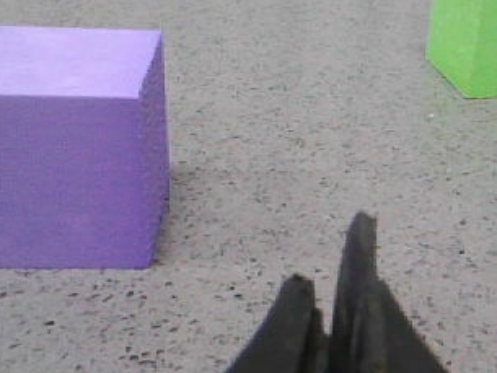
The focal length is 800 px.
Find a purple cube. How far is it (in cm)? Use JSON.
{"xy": [46, 116], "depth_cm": 23.1}
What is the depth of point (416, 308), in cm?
24.7
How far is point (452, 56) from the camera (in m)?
0.42
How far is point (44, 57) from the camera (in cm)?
25.5
